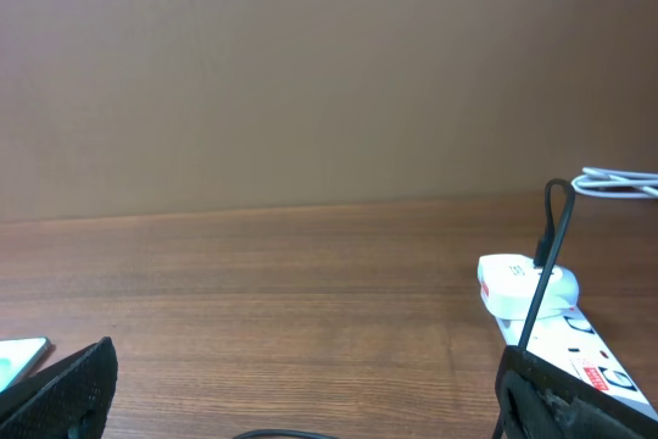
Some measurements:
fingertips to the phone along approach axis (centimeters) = 20.8
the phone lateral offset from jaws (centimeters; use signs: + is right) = -28.7
